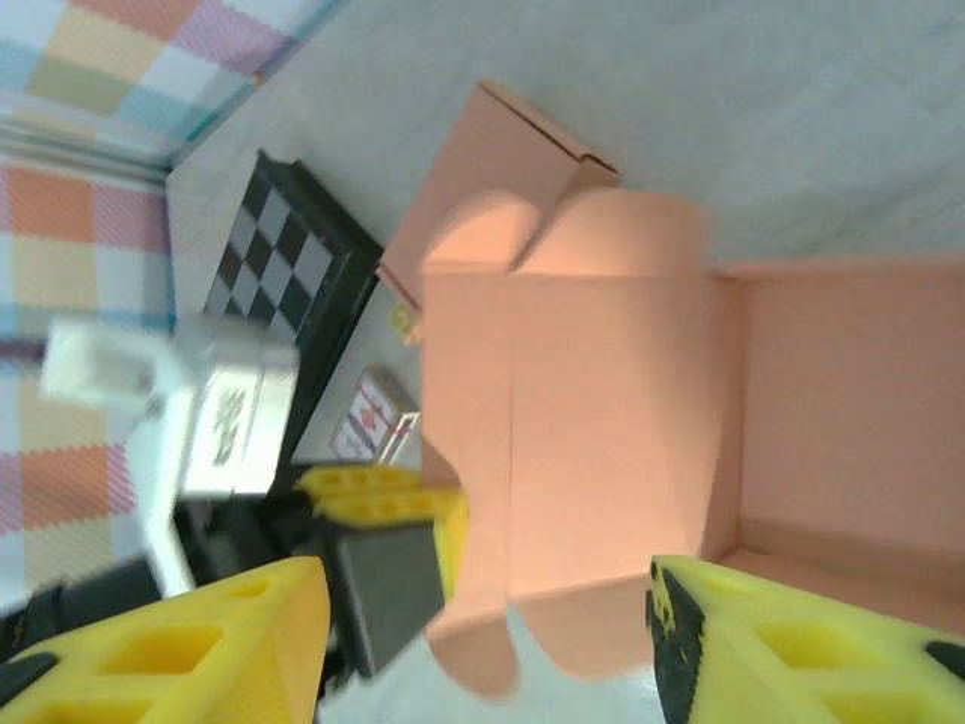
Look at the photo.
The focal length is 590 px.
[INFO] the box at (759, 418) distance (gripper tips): 25.8 centimetres
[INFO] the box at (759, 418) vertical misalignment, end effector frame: 8.8 centimetres down
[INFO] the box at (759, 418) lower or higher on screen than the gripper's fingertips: higher
